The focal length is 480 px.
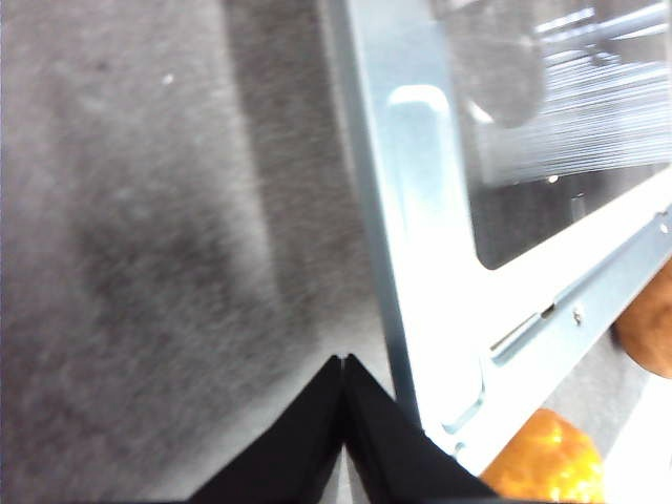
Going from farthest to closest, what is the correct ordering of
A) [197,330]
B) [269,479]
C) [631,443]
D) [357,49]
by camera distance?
[631,443]
[197,330]
[357,49]
[269,479]

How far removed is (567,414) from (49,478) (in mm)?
256

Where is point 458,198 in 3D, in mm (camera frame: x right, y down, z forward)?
(27, -13, 112)

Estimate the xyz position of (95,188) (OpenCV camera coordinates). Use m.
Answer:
(-0.052, -0.013, 0.099)

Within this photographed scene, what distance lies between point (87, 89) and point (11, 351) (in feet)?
0.176

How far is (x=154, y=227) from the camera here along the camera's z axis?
108 mm

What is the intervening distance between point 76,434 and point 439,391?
0.243 feet

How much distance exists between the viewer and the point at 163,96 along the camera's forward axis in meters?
0.110

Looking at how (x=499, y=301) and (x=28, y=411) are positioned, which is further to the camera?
(x=499, y=301)

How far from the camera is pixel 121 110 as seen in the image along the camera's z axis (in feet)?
0.339

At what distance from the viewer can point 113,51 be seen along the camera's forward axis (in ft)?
0.337

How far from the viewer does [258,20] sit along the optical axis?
12.9cm

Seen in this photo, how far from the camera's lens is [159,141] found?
0.109m

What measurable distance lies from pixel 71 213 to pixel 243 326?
4.8 cm

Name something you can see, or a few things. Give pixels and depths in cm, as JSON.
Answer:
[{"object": "grey table", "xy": [138, 264], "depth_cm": 10.5}]

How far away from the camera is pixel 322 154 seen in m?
0.144

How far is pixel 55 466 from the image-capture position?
9.3 cm

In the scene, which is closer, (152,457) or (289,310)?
(152,457)
